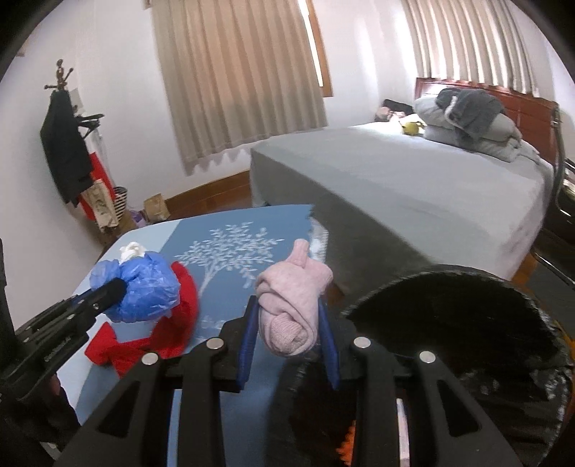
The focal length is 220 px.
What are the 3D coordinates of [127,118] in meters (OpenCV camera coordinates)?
(-1.528, -1.198, 1.411)

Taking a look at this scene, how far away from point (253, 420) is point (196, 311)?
0.513 ft

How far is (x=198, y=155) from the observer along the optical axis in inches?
74.05

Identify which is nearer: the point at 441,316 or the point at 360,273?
the point at 441,316

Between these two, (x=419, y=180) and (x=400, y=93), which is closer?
(x=419, y=180)

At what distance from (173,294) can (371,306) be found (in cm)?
19.6

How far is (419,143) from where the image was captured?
1047mm

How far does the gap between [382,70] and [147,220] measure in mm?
3424

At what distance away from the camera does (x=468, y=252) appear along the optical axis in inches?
12.84

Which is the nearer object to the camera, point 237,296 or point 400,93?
point 237,296

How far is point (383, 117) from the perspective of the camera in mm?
2225

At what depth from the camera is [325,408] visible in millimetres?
173

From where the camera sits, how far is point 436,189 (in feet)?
1.697

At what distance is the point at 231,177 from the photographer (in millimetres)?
2159

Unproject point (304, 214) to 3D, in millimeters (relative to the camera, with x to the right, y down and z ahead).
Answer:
(33, -60, 438)

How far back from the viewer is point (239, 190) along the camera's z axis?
222.8 cm

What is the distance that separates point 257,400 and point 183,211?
2238 millimetres
